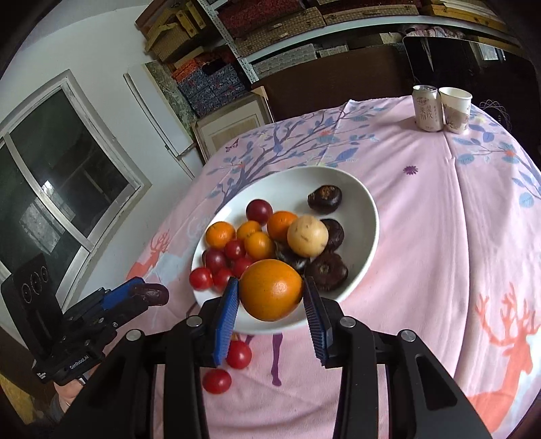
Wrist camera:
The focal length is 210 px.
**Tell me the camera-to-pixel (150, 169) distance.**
around 48.3 inches

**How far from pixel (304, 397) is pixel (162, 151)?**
around 62.2 inches

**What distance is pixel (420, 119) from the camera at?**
around 11.8 inches

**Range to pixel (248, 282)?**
around 4.4 inches

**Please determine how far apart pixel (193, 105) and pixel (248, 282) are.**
around 68.8 inches

